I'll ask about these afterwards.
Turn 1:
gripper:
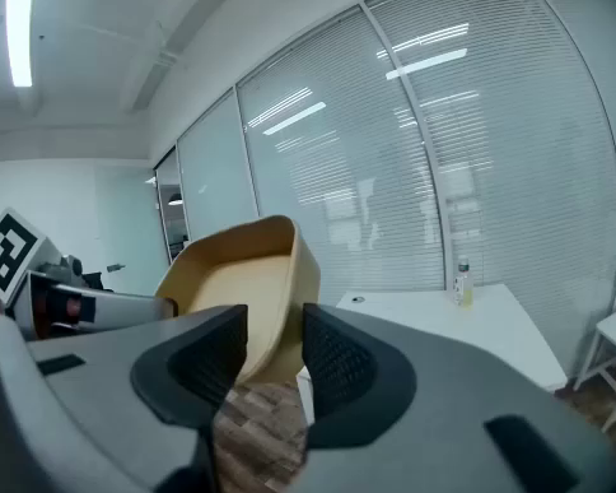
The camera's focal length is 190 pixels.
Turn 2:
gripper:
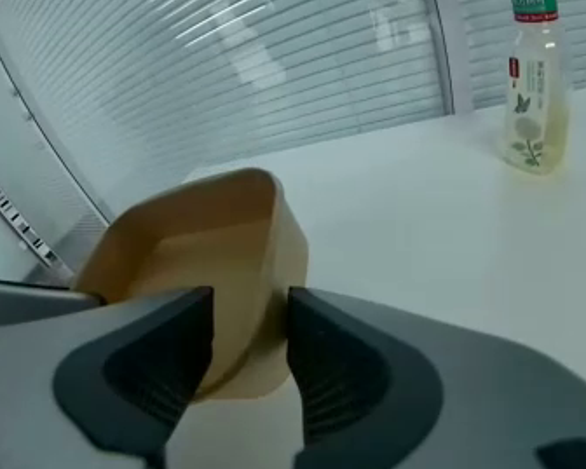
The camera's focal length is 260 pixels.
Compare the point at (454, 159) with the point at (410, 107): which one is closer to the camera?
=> The point at (454, 159).
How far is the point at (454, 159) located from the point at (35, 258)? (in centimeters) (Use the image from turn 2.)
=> 335.4 cm.
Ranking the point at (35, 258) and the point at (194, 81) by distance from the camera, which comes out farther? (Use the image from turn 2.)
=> The point at (35, 258).
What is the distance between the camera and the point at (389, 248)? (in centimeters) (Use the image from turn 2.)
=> 25.2 cm.
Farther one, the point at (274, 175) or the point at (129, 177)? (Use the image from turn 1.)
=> The point at (129, 177).
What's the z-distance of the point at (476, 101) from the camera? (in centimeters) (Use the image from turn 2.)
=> 35.8 cm.
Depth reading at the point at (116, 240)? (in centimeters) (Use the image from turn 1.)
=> 186.5 cm.
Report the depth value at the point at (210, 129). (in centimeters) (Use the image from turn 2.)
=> 49.8 cm.
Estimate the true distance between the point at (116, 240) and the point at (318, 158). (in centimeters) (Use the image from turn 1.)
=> 281.2 cm.
